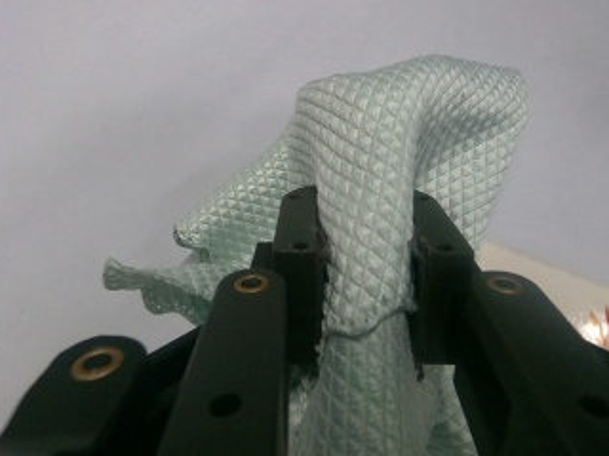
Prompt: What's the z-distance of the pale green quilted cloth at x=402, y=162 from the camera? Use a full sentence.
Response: The pale green quilted cloth at x=402, y=162 lies at roughly 8.3 centimeters from the camera.

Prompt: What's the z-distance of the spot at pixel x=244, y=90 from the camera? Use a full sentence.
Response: The spot at pixel x=244, y=90 lies at roughly 15.9 centimeters from the camera.

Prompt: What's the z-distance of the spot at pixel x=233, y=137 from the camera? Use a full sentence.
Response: The spot at pixel x=233, y=137 lies at roughly 15.0 centimeters from the camera.

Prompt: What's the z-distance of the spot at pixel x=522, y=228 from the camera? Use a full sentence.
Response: The spot at pixel x=522, y=228 lies at roughly 14.4 centimeters from the camera.

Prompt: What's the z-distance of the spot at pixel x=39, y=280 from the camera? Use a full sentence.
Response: The spot at pixel x=39, y=280 lies at roughly 12.4 centimeters from the camera.

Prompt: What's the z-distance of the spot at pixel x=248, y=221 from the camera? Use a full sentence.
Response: The spot at pixel x=248, y=221 lies at roughly 11.4 centimeters from the camera.

